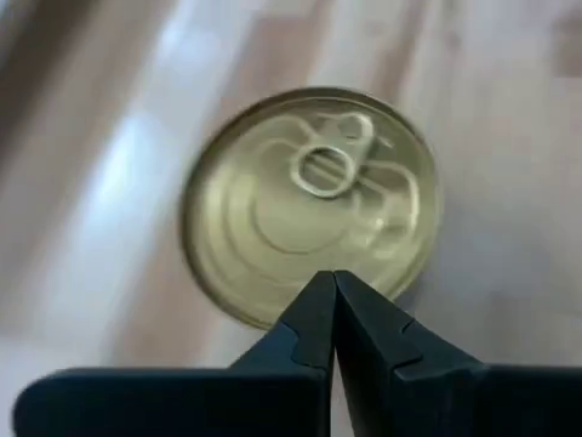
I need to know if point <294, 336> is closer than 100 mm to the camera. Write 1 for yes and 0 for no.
1
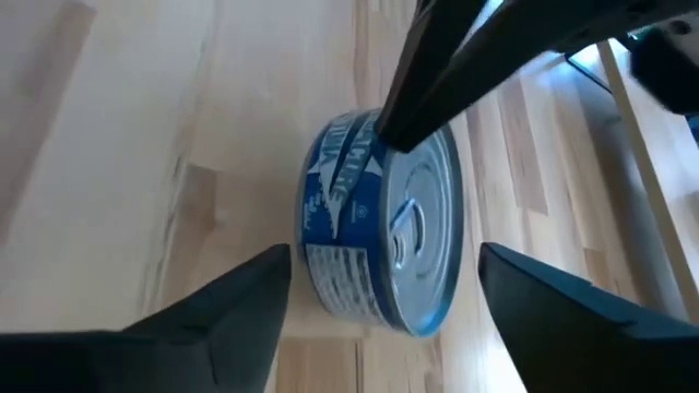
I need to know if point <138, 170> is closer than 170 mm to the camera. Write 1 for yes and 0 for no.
1
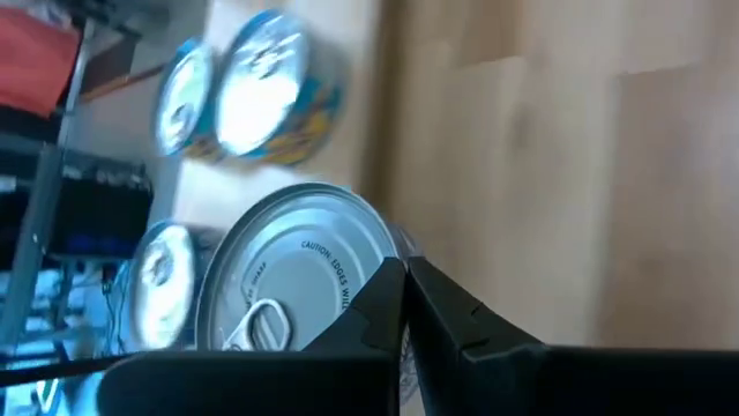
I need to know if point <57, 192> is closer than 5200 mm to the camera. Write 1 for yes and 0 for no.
1
